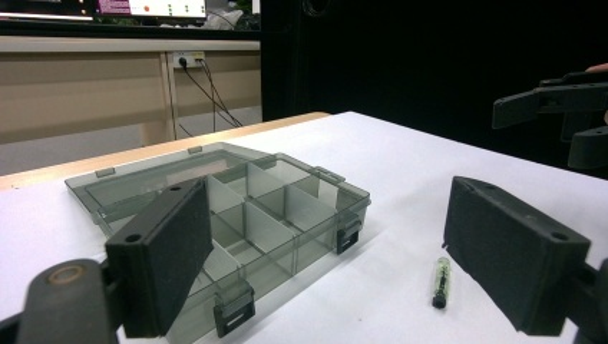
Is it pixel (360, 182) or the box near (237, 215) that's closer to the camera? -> box near (237, 215)
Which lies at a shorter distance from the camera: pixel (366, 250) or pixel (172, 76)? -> pixel (366, 250)
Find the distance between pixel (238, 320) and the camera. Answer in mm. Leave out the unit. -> 199
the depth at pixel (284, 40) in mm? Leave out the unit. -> 1180
